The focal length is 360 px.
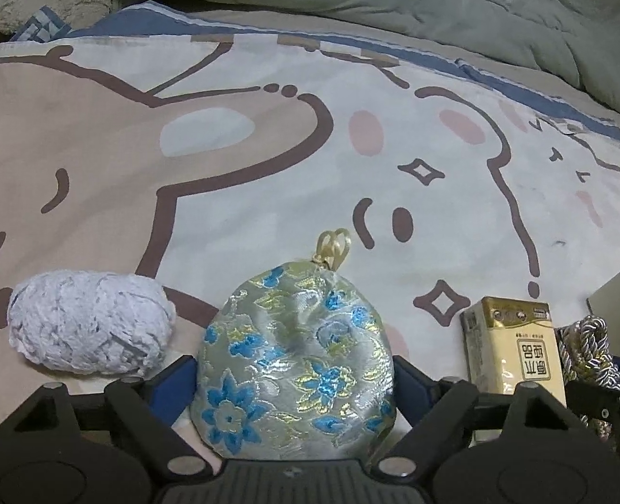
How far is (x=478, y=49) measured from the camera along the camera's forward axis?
472 mm

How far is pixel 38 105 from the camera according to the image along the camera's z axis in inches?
8.36

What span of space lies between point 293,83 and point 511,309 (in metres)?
0.229

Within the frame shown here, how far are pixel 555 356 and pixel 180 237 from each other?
0.219 m

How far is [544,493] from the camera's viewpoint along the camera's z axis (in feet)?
0.138

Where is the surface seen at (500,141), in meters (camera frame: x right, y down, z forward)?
(0.183, -0.108, 0.297)

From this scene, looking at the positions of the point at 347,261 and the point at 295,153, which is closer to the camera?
the point at 347,261

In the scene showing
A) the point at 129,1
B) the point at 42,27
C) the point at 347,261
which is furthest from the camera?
the point at 129,1

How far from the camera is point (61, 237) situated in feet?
0.569

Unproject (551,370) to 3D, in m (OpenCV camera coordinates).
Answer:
(0.132, 0.060, 0.153)

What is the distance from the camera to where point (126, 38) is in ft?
0.846

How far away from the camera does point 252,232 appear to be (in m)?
0.195

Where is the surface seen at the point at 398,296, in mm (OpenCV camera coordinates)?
(48, 24, 189)

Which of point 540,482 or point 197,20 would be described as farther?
point 197,20

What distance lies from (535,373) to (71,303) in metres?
0.218

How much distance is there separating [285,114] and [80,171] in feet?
0.496

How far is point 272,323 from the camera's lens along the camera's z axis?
133 millimetres

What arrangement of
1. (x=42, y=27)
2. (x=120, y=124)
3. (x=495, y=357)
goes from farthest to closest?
(x=42, y=27) > (x=120, y=124) > (x=495, y=357)

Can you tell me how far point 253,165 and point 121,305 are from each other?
12.6 cm

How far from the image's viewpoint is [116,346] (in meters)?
0.126

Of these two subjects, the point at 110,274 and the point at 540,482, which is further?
the point at 110,274

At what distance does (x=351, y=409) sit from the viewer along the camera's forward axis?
11.8 cm

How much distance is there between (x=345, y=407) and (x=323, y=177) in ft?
0.486
